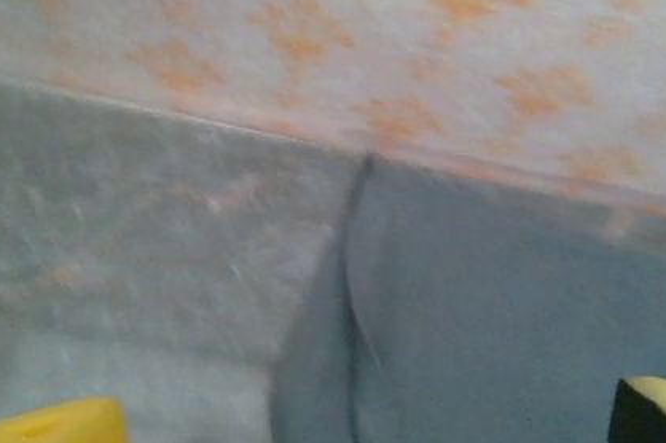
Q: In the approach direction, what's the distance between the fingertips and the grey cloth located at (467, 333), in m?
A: 0.242 m forward.
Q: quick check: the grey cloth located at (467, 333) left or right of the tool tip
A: It's right for the grey cloth located at (467, 333).
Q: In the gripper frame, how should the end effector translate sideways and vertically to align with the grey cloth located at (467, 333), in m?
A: It's 0.063 m right and 0.185 m down in the gripper's frame.
